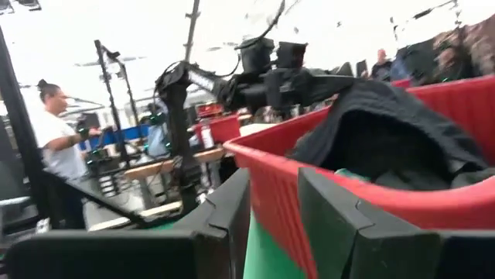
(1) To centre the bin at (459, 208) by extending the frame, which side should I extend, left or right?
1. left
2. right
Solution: 2
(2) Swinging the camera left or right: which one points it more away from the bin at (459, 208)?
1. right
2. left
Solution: 2
